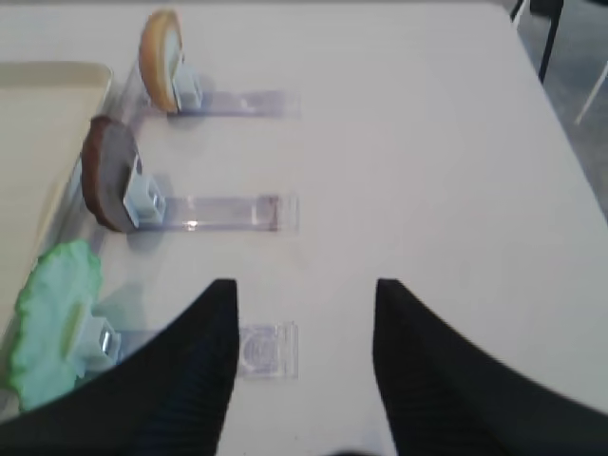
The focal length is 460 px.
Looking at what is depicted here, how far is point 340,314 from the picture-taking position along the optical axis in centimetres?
35.4

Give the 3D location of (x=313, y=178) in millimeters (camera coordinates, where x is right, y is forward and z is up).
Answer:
(7, 440, 34)

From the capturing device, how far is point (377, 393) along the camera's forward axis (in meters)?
0.318

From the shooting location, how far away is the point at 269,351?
33.8 cm

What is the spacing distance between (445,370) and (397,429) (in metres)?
0.032

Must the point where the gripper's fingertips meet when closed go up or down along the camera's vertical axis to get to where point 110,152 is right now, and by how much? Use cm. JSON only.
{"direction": "up", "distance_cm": 7.1}

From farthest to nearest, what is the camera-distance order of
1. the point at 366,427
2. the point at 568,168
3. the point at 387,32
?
the point at 387,32 → the point at 568,168 → the point at 366,427

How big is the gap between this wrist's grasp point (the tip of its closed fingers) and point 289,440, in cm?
21.7

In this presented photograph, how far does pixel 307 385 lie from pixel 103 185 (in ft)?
0.670

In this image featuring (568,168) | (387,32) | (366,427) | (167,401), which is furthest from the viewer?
(387,32)

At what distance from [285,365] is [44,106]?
1.284 feet

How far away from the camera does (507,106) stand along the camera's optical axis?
50.0cm

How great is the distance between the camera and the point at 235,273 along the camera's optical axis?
0.378 metres

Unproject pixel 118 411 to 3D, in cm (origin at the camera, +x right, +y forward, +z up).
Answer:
(-2.5, 6.2, -2.6)

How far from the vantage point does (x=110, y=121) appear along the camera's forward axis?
0.356 metres

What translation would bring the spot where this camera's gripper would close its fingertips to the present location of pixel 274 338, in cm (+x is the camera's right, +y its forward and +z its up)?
(-2.4, 22.1, -6.8)

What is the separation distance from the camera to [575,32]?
2101 millimetres

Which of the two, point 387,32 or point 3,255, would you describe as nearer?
point 3,255

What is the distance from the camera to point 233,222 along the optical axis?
409 mm

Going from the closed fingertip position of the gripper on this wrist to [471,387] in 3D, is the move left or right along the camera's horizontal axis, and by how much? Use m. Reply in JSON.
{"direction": "right", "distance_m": 0.025}

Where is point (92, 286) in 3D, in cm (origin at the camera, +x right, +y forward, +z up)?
(-14.8, 32.3, -5.0)

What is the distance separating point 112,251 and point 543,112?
1.471ft

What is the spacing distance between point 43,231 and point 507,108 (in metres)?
0.470

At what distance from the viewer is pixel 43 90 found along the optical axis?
0.524m

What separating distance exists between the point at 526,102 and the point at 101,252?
452 millimetres

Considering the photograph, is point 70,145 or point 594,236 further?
point 70,145

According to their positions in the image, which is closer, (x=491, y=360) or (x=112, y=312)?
(x=491, y=360)
